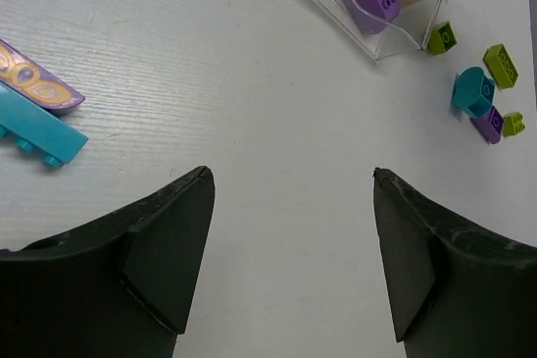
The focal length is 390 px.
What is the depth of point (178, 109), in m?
0.30
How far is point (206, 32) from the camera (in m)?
0.32
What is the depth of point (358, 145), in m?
0.41
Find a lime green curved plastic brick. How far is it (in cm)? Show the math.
Position in the image: (497, 60)
Edges: (491, 48), (512, 87)
Size in the image = sqrt((512 - 491)**2 + (87 - 48)**2) = 44 px
Physical size ~ 7.0 cm
Depth = focal length * physical size / size in the image = 390 * 7.0 / 44 = 62.0 cm
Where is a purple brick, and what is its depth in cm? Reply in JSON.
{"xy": [488, 125], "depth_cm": 54.3}
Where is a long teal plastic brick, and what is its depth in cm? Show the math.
Position in the image: (37, 129)
Edges: (20, 148), (44, 110)
Size in the image = sqrt((44 - 20)**2 + (148 - 110)**2) = 45 px
Physical size ~ 2.5 cm
Depth = focal length * physical size / size in the image = 390 * 2.5 / 45 = 21.7 cm
